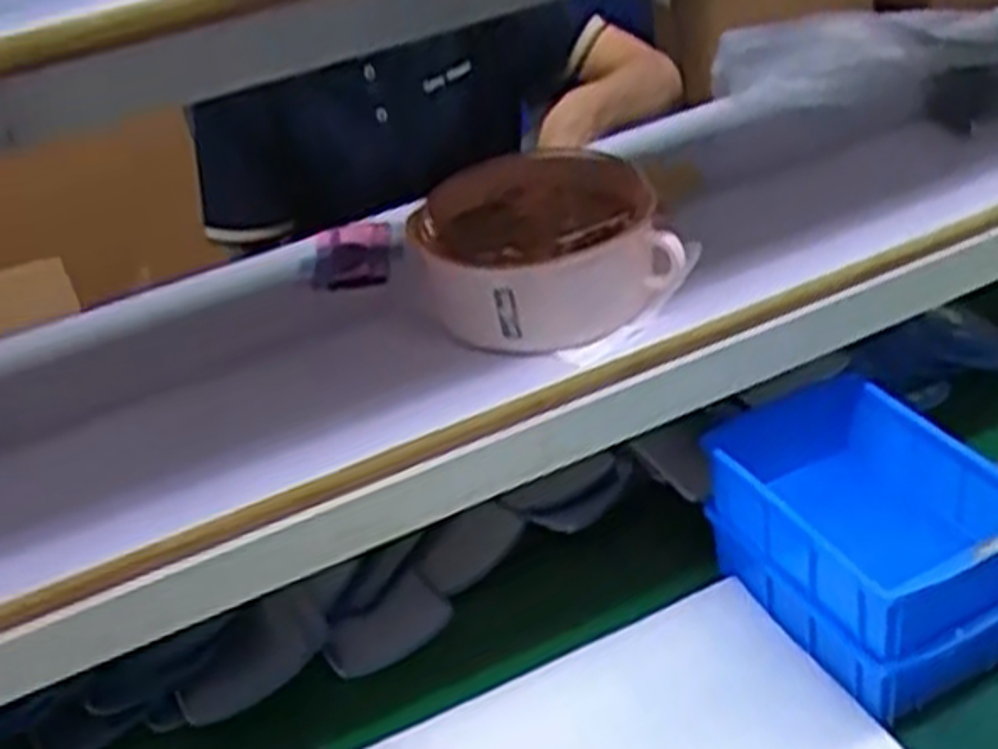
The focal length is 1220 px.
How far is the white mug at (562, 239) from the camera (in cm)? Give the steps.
Edge pixels: (411, 251), (686, 253)
Real span ≈ 17.3 cm
Span in pixels = √((686 - 411)² + (253 - 251)²) = 275 px
Distance from the camera = focal length · real span / span in pixels = 1220 · 17.3 / 275 = 76.7 cm
